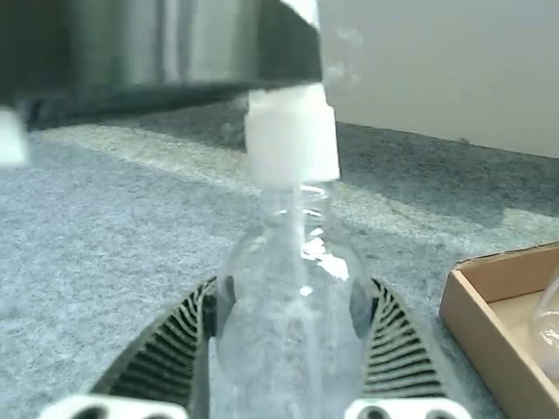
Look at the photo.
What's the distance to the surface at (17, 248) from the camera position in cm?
30.9 centimetres

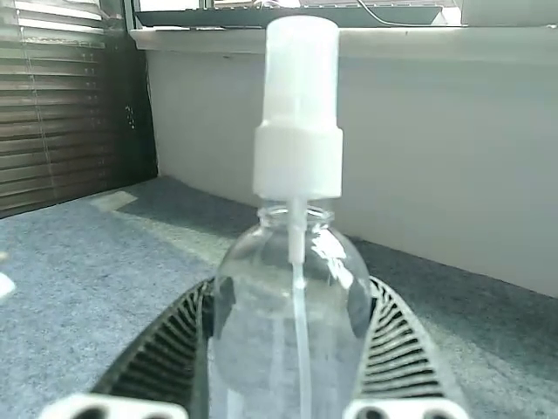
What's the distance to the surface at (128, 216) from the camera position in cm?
63.5 centimetres

